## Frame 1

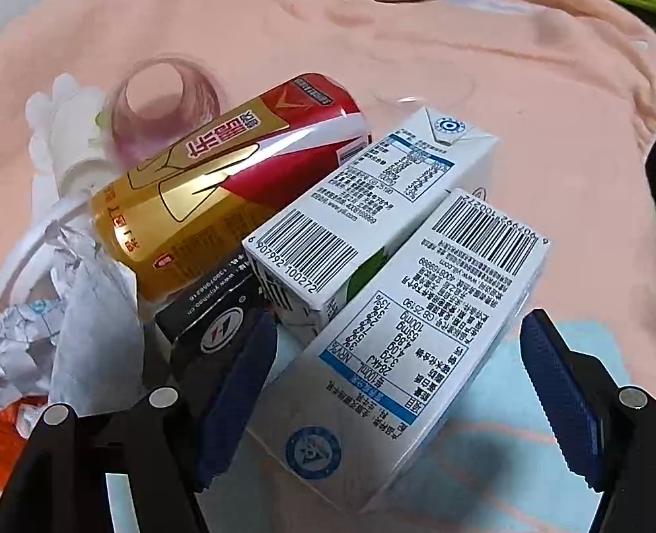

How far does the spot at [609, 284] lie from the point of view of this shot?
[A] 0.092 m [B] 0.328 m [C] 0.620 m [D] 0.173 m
[D]
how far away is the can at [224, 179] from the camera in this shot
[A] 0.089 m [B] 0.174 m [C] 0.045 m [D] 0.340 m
[B]
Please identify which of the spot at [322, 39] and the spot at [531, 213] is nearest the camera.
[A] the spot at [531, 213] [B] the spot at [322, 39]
[A]
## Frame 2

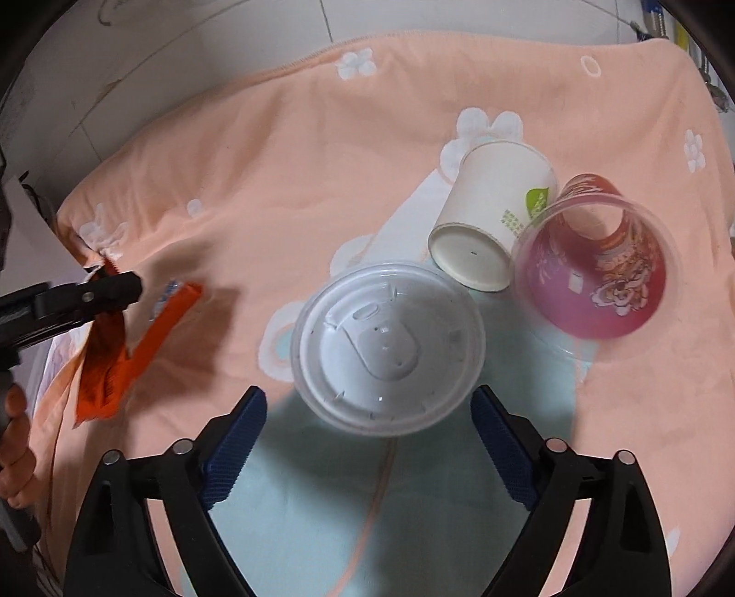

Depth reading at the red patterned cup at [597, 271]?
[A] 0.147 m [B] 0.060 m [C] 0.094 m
[A]
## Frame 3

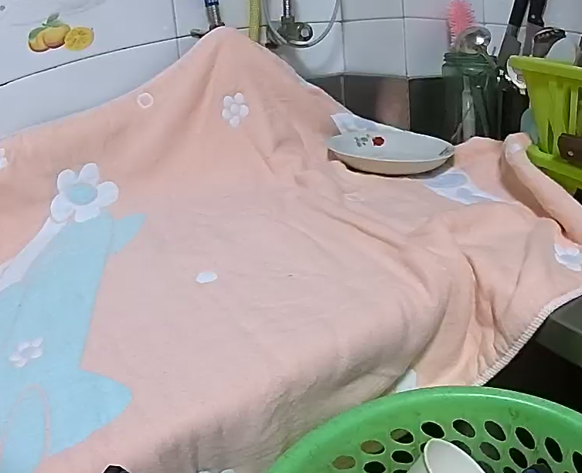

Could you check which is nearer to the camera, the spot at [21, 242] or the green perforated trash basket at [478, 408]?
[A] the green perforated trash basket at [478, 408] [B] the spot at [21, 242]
[A]
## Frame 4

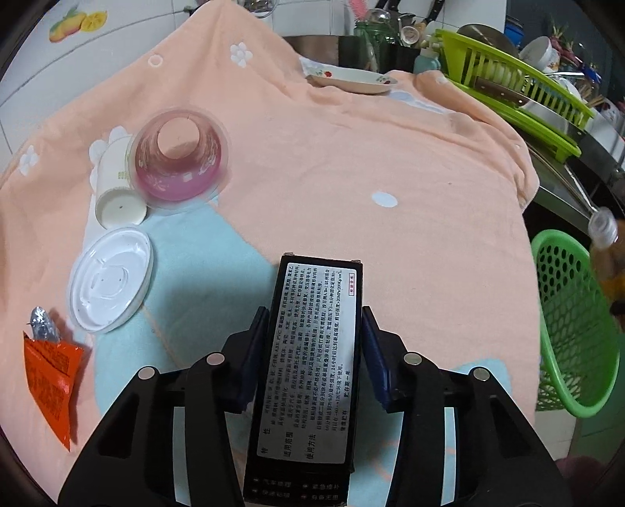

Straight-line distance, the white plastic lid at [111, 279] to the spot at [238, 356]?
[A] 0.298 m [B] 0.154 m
[B]
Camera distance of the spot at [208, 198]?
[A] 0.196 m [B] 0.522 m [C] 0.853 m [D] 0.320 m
[A]
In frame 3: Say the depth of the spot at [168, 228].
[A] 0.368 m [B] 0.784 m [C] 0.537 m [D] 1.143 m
[C]
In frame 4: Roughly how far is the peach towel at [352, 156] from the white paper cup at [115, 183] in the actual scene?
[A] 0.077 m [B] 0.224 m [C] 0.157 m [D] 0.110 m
[B]
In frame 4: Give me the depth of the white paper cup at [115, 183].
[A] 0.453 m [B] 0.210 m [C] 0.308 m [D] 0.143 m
[D]
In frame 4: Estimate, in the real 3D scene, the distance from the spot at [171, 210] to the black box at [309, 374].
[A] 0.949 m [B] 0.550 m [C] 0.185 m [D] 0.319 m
[C]
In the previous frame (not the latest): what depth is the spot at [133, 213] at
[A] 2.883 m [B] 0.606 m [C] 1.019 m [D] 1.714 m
[B]
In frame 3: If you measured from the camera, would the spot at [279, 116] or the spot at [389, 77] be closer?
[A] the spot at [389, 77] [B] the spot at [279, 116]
[B]
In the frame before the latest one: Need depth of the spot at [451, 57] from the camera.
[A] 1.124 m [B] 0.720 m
[B]
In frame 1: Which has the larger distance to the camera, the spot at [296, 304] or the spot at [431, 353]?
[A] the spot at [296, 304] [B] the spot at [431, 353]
[A]
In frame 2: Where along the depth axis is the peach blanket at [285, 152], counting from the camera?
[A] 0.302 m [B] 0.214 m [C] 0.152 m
[B]
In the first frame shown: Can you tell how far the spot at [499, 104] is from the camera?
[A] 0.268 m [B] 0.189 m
[A]
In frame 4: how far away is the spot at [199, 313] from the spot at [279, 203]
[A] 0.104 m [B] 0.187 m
[A]
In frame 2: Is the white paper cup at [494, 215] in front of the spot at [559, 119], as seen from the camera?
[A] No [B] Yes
[B]
